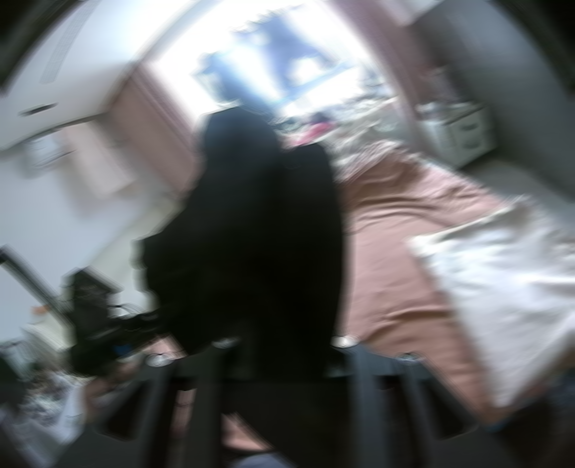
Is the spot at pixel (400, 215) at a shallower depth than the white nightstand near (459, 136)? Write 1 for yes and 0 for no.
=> 1
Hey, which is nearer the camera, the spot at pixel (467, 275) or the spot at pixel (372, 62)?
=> The spot at pixel (467, 275).
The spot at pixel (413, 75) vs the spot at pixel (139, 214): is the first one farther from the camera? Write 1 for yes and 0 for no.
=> 0
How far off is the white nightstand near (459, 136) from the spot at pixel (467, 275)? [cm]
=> Approx. 123.9 centimetres.
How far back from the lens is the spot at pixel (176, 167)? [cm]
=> Approx. 186.4 centimetres.
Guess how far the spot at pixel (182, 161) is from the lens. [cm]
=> Approx. 181.8 centimetres.
